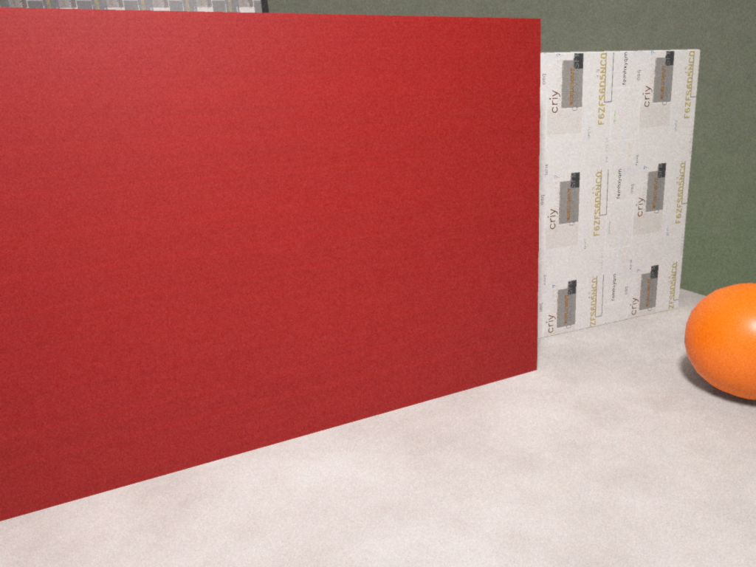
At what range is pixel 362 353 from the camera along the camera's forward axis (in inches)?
11.83

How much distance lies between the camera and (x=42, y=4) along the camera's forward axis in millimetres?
615

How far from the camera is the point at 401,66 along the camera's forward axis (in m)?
0.272

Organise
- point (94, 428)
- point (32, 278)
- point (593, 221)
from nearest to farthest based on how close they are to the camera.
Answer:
1. point (32, 278)
2. point (94, 428)
3. point (593, 221)

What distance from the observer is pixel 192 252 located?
0.252m

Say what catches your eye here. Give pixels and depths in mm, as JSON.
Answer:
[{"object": "box", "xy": [613, 184], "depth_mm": 398}]

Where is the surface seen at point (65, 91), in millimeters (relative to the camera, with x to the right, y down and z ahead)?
(-131, -80, 218)

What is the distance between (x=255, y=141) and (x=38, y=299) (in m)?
0.121

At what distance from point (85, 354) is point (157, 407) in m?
0.043

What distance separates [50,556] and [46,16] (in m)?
0.223

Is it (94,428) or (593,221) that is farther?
(593,221)

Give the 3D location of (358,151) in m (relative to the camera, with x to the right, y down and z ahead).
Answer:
(-0.010, -0.069, 0.273)

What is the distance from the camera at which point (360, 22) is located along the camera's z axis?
0.259 metres

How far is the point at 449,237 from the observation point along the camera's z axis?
1.005 feet

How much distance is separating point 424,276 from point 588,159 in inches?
6.91

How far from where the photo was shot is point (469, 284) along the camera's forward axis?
0.320 m

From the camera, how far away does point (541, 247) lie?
390mm

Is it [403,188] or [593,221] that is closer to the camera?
[403,188]
